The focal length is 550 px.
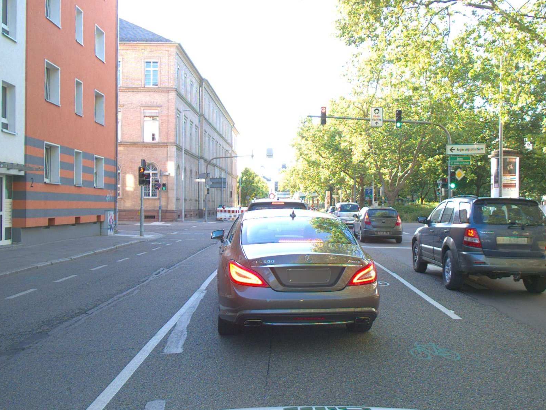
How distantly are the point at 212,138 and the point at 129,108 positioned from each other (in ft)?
66.1

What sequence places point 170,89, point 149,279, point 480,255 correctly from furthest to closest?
point 170,89
point 149,279
point 480,255

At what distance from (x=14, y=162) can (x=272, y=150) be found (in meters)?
31.7

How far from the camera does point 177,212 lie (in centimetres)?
4522

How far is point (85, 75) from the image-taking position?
76.4 ft

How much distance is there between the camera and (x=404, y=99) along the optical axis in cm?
4419

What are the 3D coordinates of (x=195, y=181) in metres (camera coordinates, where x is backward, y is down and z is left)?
(-48.16, -1.97, 6.71)

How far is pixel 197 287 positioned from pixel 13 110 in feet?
35.2

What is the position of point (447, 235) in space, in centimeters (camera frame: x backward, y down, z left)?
(-1070, 56, -344)

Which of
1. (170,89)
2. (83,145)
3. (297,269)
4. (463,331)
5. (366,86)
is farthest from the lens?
(366,86)

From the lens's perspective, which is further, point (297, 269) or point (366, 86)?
point (366, 86)

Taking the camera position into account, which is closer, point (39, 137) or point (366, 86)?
point (39, 137)

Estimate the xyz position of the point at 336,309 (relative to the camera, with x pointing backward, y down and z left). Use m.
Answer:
(-5.69, 1.03, -0.66)

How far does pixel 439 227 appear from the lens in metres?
11.3

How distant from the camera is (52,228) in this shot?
20.6 metres

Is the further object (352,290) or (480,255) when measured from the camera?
(480,255)

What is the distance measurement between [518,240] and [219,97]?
58801mm

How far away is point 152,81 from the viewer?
44723 mm

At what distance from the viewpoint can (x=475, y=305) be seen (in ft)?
28.0

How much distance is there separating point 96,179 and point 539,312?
21.6m

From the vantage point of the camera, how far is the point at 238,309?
5.70 meters

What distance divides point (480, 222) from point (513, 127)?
136 feet

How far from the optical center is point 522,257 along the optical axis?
9.23m
